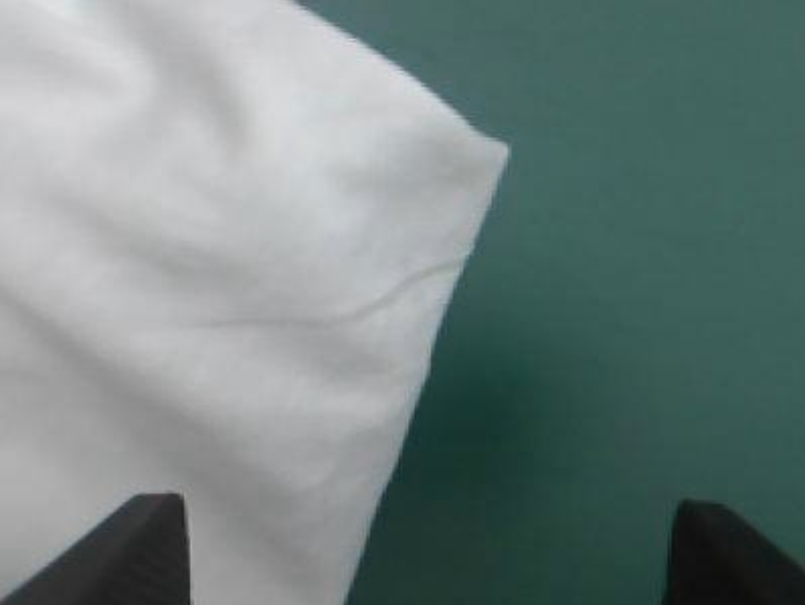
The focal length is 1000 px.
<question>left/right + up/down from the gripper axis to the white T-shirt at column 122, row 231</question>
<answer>4.5 cm left and 3.2 cm up.</answer>
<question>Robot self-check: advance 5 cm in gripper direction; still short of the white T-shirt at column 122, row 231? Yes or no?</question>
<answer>No.</answer>
